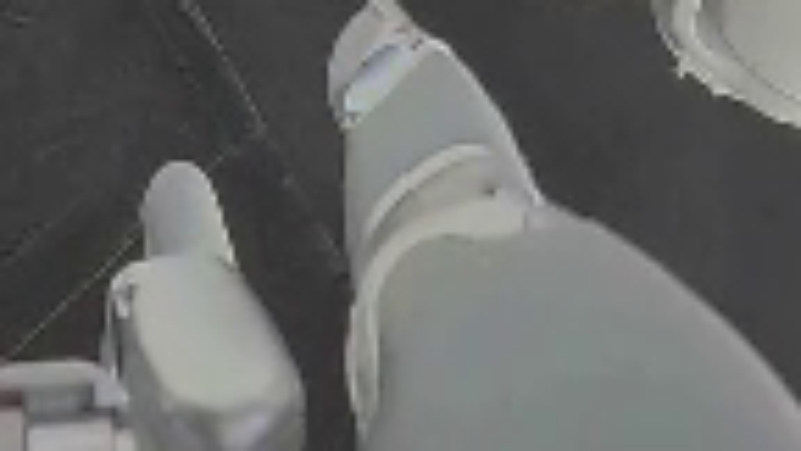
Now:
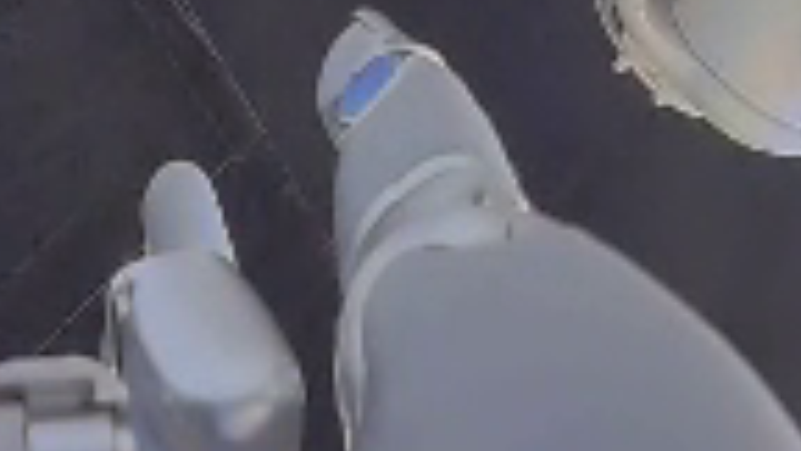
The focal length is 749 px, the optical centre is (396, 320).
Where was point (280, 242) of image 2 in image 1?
[282, 238]
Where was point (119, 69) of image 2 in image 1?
[124, 58]
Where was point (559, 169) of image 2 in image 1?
[569, 158]
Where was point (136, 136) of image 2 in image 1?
[141, 122]
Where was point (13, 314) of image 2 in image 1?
[18, 293]
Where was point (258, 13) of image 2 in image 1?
[262, 9]
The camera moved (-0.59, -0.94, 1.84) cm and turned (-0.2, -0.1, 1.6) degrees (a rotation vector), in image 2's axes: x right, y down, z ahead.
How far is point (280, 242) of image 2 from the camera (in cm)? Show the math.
Match in image 1: (282, 238)
Lens distortion: too large to triangulate
Depth by eye ≈ 103.4 cm
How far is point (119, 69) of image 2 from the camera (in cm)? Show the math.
Match in image 1: (124, 58)
Lens distortion: too large to triangulate
Depth by eye ≈ 88.2 cm
